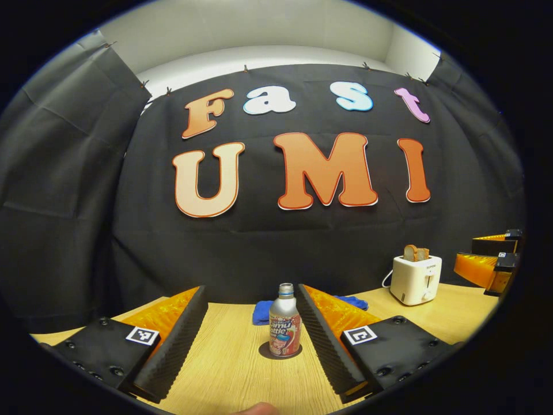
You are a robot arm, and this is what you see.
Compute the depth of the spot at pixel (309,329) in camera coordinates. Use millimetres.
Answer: 103 mm
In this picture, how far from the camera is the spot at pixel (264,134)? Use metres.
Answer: 0.656 m
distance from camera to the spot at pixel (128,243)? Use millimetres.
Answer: 549 mm
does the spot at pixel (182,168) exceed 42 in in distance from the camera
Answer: nope
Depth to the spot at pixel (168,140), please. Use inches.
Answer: 29.1 in
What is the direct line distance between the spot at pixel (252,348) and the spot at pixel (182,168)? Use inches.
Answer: 28.7 in
